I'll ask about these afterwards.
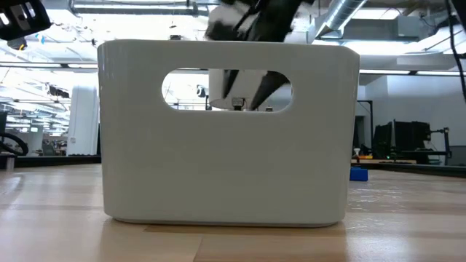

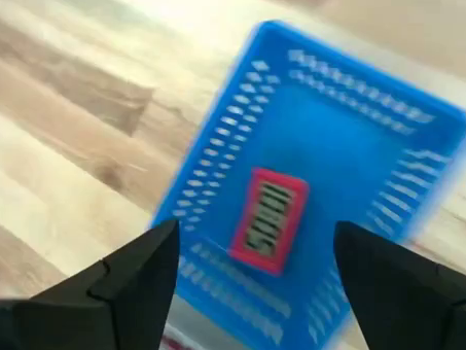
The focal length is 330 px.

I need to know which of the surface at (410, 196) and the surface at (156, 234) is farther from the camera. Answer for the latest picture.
The surface at (410, 196) lies farther out.
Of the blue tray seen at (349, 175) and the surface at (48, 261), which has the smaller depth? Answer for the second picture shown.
Going with the blue tray seen at (349, 175).
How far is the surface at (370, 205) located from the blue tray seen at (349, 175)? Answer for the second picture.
The distance is about 2.2 cm.
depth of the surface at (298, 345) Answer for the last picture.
That's 18.1 cm.
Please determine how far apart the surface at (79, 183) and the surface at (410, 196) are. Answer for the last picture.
approx 24.0 cm
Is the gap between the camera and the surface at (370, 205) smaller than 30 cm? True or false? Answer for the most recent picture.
true
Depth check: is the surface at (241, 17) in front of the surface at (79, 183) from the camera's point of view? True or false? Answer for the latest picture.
true
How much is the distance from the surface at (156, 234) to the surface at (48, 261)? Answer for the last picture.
24.4 cm or so.
